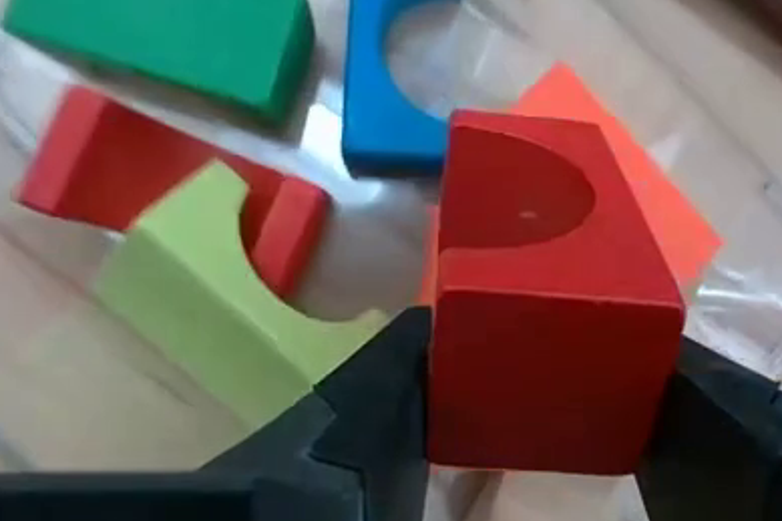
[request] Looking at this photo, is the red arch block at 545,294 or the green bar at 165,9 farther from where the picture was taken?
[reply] the green bar
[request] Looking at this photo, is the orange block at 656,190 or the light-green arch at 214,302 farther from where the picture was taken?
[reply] the orange block
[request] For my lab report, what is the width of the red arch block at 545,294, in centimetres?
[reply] 3.0 cm
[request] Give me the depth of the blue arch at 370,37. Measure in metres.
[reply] 0.153 m
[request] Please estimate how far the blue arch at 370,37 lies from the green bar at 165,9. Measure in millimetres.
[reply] 48 mm
